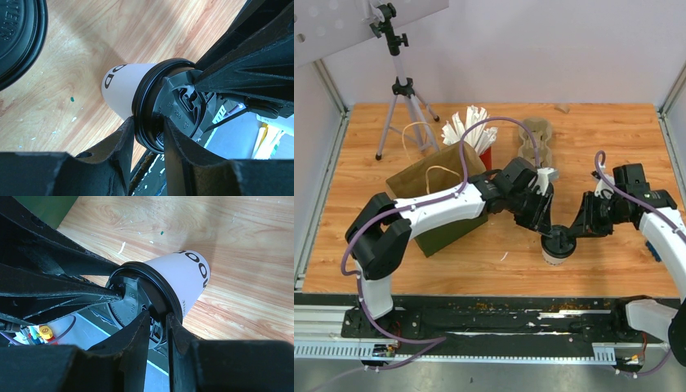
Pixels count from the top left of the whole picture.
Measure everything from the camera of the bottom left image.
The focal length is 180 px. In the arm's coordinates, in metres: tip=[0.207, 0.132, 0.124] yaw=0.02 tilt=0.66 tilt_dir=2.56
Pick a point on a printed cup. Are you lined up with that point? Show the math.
Printed cup: at (185, 273)
Going straight down, the gripper lands at: (157, 314)
Gap right in the picture ≈ -0.002 m
Gap up in the picture ≈ 0.018 m
Picture right, in the arm's axes = (cos(yaw), sin(yaw)) = (cos(0.02), sin(0.02)) = (1.000, 0.020)
Picture up, in the arm's axes = (-sin(yaw), cos(yaw)) = (-0.020, 1.000)
Move = gap right * picture right + gap up * picture up = -0.002 * (1.000, 0.020) + 0.018 * (-0.020, 1.000) = (-0.002, 0.018) m
New position = tip + move = (0.207, 0.132) + (-0.002, 0.018) = (0.205, 0.150) m
Length of the move = sqrt((-0.002)^2 + 0.018^2) = 0.018 m
Lined up (within 0.02 m)? 0.018 < 0.02, so yes
